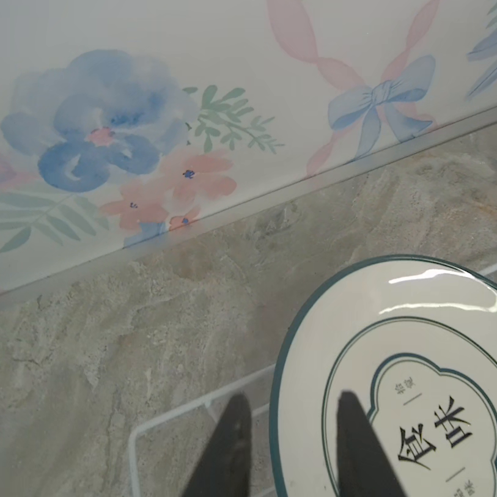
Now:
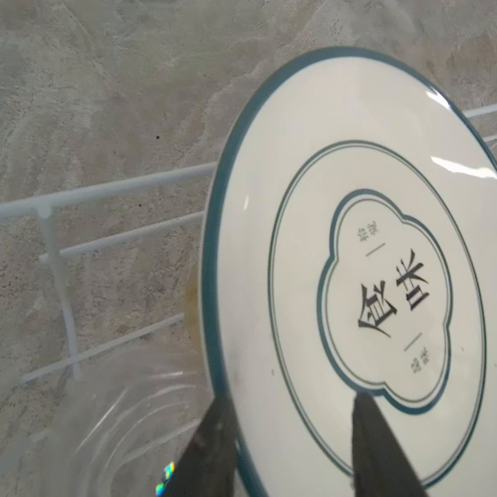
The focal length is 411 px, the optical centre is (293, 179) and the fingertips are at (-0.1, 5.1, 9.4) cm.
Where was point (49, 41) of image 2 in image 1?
[220, 281]
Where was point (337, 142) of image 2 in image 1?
[371, 324]
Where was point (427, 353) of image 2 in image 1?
[472, 485]
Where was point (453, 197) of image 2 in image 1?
out of view
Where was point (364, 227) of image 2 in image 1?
[401, 382]
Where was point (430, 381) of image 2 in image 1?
out of view
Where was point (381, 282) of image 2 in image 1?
[419, 424]
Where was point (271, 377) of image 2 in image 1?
[323, 492]
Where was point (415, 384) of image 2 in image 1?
out of view
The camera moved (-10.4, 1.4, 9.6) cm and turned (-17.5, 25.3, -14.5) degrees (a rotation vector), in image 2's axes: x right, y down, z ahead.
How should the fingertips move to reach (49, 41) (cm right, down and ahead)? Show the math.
In image 1: (220, 281)
Lens distortion: small, but non-square pixels can throw off triangulation
Depth by eye ~ 26.4 cm
Right of the camera ~ -15.7 cm
Down from the camera ~ -8.3 cm
Offset = (right, down, depth) - fingertips = (-15.7, -8.3, 26.4) - (-0.1, 5.1, 9.4) = (-15.6, -13.4, 17.0) cm
Between the fingers? no
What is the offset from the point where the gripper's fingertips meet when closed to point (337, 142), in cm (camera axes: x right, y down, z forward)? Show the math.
In image 1: (371, 324)
Lens distortion: small
With the camera's turn undone = (371, 324) rotated by (17.5, -25.3, 14.5) degrees = (165, 186)
Shift in x = 165 - 337 = -172 px
Pixels from centre = 165 - 293 = -128 px
Depth = (focal length * move right - pixels from centre * move ahead) / shift = (411 * (-10.4) - (-128) * 9.6) / (-172) = (-4274.4 - (-1228.8)) / (-172) = -3045.6 / (-172) = 17.7 cm
Right of the camera = (x - centre x) * depth / focal length = (337 - 293) * 17.7 / 411 = 1.9 cm
Down from the camera = (y - centre y) * depth / focal length = (142 - 179) * 17.7 / 411 = -1.6 cm
Offset = (right, down, depth) - fingertips = (1.9, -1.6, 17.7) - (-0.1, 5.1, 9.4) = (2.0, -6.7, 8.3) cm
Between the fingers? no
